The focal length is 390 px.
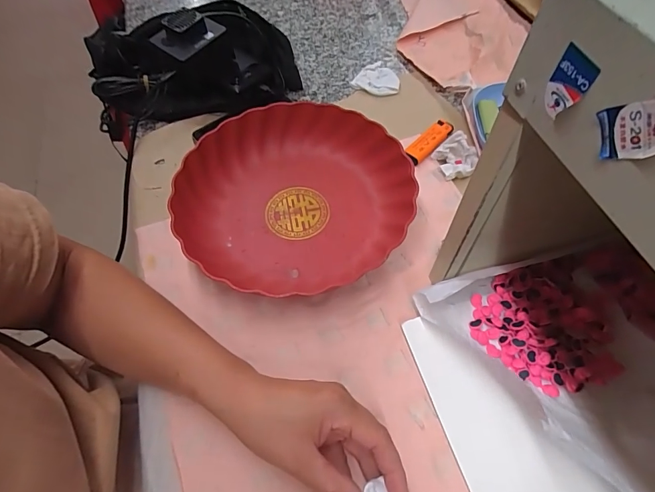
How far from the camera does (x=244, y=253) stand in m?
0.41

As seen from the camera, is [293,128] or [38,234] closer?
[38,234]

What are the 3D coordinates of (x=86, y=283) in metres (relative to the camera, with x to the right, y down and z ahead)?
(-0.207, 0.032, 0.332)

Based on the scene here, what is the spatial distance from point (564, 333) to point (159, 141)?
0.51m

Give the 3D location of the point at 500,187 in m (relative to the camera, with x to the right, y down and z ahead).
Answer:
(0.109, -0.037, 0.245)

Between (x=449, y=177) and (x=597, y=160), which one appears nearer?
(x=597, y=160)

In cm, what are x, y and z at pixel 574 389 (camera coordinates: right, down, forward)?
(19.8, 11.5, 31.1)

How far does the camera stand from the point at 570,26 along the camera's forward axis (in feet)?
0.52

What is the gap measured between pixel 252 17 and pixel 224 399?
52.4 centimetres

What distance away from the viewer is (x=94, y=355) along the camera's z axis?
0.33 metres

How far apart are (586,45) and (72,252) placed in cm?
38.3

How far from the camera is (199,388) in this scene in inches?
11.43

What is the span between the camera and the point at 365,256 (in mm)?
396

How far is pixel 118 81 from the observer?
55.1cm

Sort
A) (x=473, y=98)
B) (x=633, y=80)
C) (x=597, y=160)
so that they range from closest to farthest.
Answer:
(x=633, y=80) < (x=597, y=160) < (x=473, y=98)

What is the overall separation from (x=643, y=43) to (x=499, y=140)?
0.09 metres

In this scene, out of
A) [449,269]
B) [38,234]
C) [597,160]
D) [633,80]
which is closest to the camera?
[633,80]

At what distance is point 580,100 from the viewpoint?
0.16 metres

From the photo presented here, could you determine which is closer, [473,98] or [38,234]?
[38,234]

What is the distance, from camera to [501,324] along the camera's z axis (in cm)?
34.1

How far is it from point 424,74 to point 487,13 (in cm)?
20.0

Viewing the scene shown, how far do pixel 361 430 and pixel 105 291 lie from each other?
0.795ft

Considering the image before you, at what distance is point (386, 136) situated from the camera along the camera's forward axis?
1.417ft
